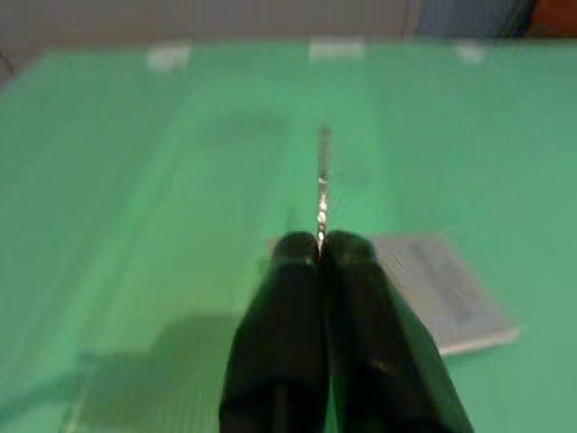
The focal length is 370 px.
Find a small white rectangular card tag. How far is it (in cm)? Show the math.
Location: (446, 293)
Edge pixels: (407, 232), (485, 347)
Apparent size = √((485 - 407)² + (347 - 232)²) = 139 px
True size ≈ 5.7 cm
Depth = focal length · true size / apparent size = 370 · 5.7 / 139 = 15.2 cm
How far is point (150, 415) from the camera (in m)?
0.124
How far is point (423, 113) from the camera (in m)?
0.242
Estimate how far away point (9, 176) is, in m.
0.208
